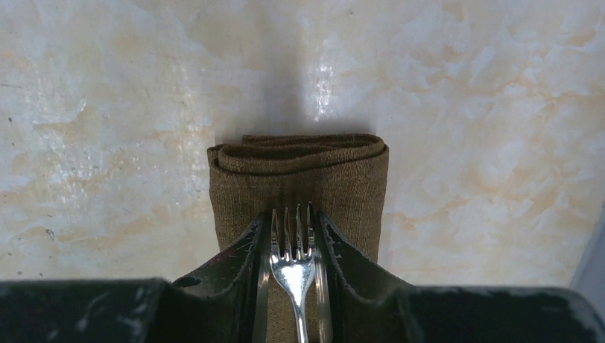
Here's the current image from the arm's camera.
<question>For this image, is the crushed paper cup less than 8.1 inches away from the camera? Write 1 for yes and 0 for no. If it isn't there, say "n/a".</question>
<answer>n/a</answer>
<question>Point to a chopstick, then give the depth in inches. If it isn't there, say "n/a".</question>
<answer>n/a</answer>
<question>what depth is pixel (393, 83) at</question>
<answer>6.0 inches</answer>
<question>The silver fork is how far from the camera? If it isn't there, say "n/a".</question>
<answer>5.9 inches</answer>
